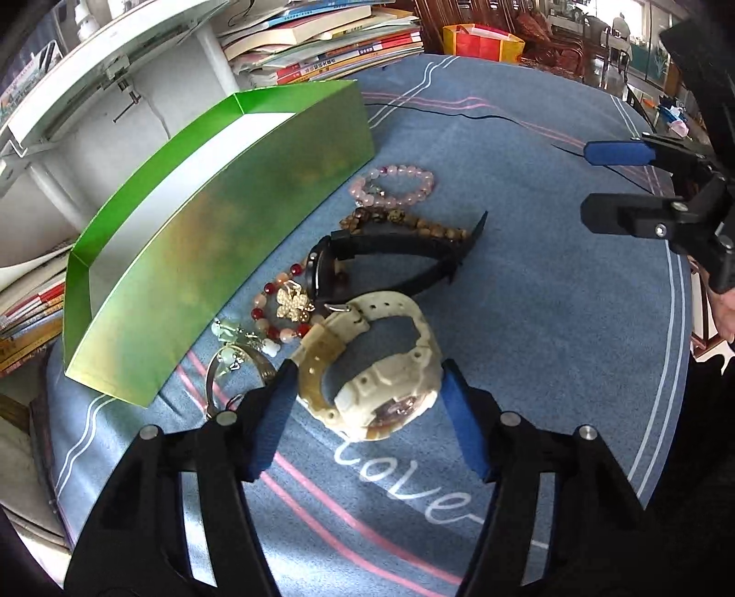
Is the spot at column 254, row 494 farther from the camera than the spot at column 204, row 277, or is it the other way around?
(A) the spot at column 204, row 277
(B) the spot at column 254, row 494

A

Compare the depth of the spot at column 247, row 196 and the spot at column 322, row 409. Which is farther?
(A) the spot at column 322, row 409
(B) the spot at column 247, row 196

B

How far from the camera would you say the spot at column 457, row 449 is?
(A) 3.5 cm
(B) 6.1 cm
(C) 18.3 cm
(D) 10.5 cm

D

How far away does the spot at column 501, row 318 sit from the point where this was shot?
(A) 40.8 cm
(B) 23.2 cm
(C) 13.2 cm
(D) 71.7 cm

C

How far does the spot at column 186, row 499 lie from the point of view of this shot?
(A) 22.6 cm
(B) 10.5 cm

B

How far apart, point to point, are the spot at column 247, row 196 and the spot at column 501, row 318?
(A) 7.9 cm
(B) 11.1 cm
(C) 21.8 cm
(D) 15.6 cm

D

